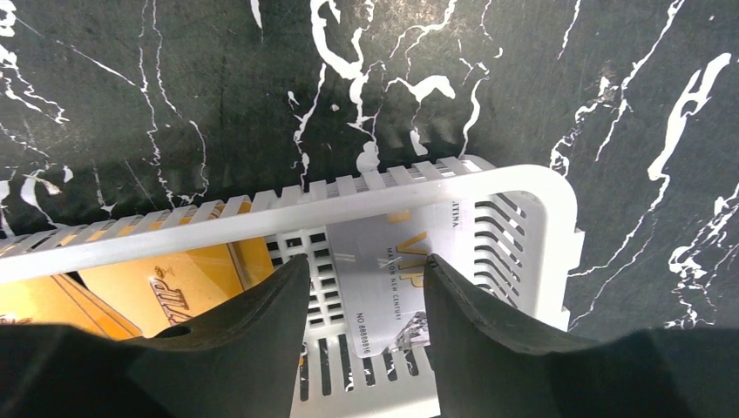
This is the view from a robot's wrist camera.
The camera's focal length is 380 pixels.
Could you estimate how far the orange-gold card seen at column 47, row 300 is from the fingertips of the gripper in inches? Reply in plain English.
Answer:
Distance from the fingertips to the orange-gold card seen at column 47, row 300: 4.6 inches.
